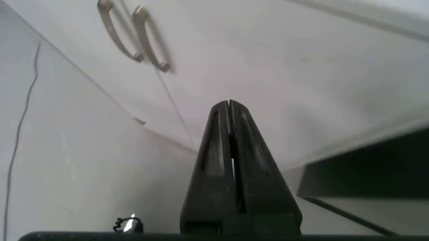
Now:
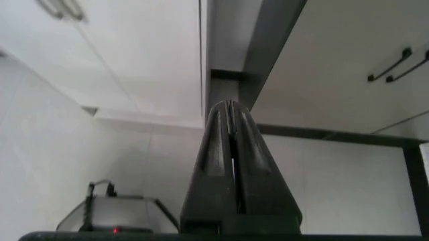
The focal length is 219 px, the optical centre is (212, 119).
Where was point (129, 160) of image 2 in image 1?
[166, 186]
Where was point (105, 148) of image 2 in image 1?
[146, 164]
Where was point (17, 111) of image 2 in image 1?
[74, 97]
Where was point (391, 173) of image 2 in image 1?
out of view
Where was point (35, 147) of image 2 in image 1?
[80, 140]
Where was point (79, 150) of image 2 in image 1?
[120, 157]
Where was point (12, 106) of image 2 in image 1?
[72, 90]
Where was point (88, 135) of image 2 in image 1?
[132, 144]
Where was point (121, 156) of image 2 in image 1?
[160, 179]
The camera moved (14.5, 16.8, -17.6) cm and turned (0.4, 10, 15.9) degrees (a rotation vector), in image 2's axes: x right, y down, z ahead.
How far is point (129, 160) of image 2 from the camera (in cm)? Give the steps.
Same point in image 1: (166, 186)
Lens distortion: small
Corrected for the turn = (166, 186) rotated by (-0.4, -10, -15.9) degrees = (146, 207)
Parallax in y = 207 − 160 = 47 px
Pixels from centre = 207 − 119 = 88 px
Depth = (focal length × move down − pixels from centre × move ahead) / parallax = (219 × 16.8 − 88 × (-17.6)) / 47 = (3679.2 − (-1548.8)) / 47 = 5228 / 47 = 111.2 cm
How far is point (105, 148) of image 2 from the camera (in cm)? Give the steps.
Same point in image 1: (146, 164)
Lens distortion: small
Corrected for the turn = (146, 164) rotated by (-0.4, -10, -15.9) degrees = (119, 192)
Parallax in y = 192 − 148 = 44 px
Pixels from centre = 192 − 119 = 73 px
Depth = (focal length × move down − pixels from centre × move ahead) / parallax = (219 × 16.8 − 73 × (-17.6)) / 44 = (3679.2 − (-1284.8)) / 44 = 4964 / 44 = 112.8 cm
